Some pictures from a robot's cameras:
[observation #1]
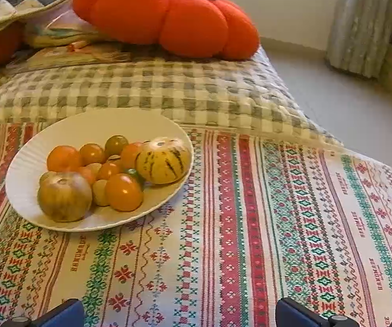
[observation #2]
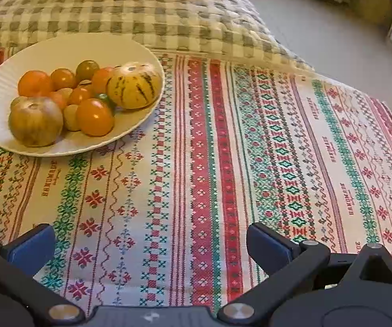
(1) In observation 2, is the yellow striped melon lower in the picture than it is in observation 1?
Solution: No
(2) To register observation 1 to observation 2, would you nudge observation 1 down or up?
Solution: Up
